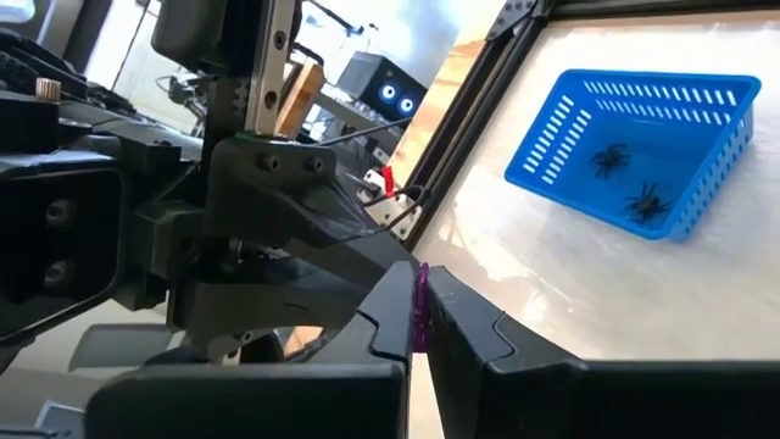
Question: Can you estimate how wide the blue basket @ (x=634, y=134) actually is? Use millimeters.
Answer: 149mm or so.

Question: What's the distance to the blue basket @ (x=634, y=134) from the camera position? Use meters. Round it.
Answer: Close to 0.34m.

